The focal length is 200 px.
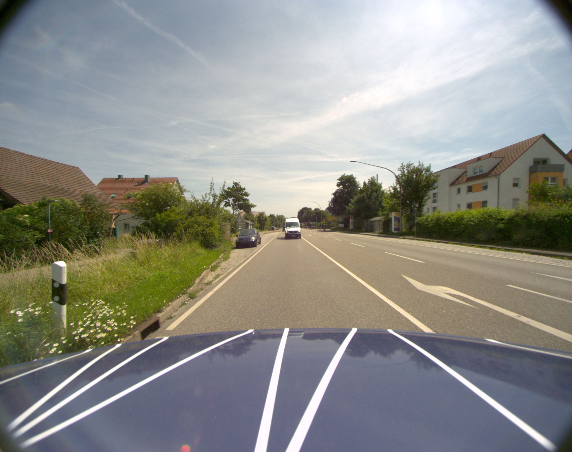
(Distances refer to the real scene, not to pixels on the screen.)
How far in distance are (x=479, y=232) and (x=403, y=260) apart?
9.75m

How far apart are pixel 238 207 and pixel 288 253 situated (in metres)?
20.1

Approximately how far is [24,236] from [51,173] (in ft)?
58.0

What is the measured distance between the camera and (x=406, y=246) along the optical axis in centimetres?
1419

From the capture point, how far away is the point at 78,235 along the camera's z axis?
14.1m

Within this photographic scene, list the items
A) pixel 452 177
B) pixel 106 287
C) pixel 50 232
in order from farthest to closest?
pixel 452 177 > pixel 50 232 > pixel 106 287

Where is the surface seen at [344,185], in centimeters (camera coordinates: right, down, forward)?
(1439, -1082, 5053)

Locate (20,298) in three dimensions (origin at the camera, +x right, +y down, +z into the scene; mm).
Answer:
(-5341, 1405, 4020)

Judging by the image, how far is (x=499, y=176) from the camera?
2810cm

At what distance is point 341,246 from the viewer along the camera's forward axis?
14878 millimetres

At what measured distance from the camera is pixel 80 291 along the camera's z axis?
401 cm

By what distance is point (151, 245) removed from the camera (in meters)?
7.07

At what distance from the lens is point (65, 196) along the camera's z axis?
21432 millimetres

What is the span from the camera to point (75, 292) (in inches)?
157

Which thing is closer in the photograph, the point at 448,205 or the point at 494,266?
the point at 494,266

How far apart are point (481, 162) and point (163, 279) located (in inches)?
1726

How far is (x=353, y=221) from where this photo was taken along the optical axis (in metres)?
44.1

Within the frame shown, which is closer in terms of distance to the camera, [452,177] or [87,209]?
[87,209]

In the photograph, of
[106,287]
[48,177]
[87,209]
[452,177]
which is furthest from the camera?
[452,177]

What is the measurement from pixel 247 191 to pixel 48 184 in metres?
21.6

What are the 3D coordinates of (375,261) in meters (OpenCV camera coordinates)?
(3.87, 1.46, 8.84)

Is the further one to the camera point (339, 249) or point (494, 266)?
point (339, 249)

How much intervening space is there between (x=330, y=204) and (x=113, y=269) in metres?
50.4
